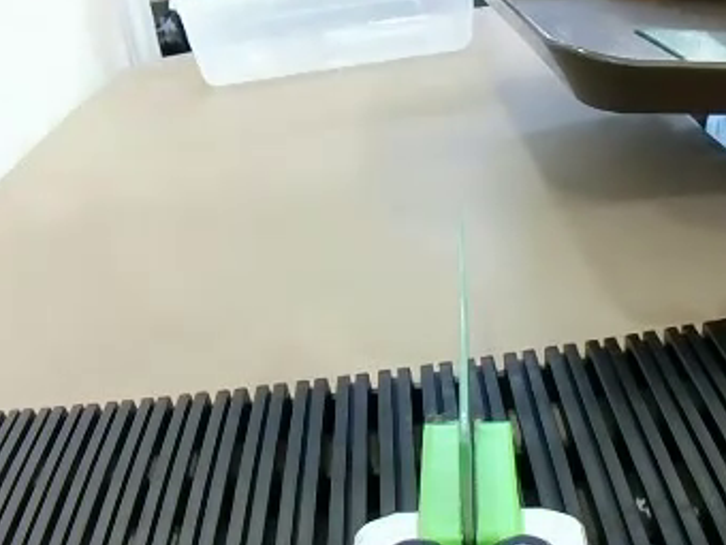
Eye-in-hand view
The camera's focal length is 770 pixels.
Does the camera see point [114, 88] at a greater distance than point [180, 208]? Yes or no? yes
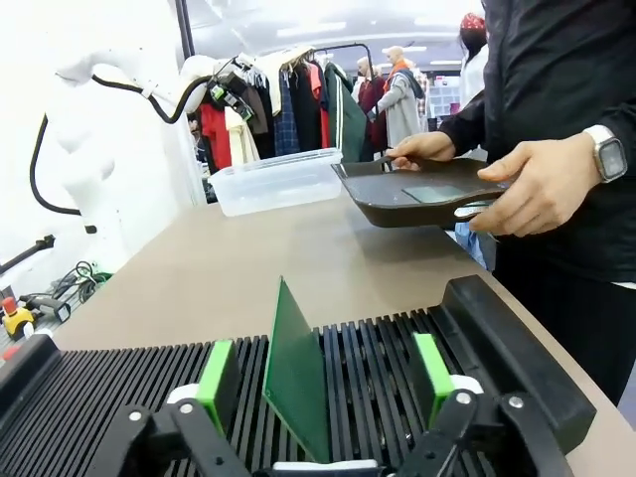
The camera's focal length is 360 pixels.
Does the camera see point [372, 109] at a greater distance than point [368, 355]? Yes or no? yes
